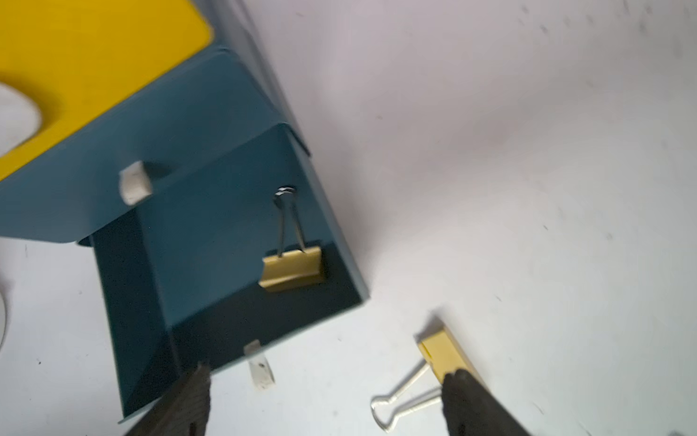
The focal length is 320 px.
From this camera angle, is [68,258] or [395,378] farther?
[68,258]

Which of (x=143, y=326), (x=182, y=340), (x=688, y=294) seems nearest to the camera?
(x=688, y=294)

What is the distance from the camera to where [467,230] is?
256 millimetres

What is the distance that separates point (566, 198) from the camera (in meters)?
0.249

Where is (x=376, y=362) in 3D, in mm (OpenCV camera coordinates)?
(20, 102, 250)

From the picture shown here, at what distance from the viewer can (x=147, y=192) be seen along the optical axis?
176 mm

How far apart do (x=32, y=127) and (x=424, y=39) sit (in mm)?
290

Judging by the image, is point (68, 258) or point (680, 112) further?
point (68, 258)

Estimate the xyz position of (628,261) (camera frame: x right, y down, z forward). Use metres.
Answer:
(0.191, 0.027, 0.235)

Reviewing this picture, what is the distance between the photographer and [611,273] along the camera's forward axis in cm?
23.6

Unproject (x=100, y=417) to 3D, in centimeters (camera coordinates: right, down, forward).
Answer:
(-22.9, 17.1, 28.0)

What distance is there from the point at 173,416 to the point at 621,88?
1.107 feet

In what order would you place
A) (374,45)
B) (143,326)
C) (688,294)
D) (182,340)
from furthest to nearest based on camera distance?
(374,45), (182,340), (143,326), (688,294)

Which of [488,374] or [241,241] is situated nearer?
[488,374]

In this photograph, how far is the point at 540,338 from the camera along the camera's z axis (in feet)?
0.772

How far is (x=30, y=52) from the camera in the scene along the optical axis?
10.5cm

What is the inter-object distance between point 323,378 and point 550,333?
0.546 ft

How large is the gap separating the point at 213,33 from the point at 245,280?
19.4cm

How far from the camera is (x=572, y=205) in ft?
0.812

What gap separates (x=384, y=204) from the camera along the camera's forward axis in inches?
10.65

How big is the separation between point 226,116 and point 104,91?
0.205 feet

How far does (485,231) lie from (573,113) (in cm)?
11.1

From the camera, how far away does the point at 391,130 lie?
28.1cm
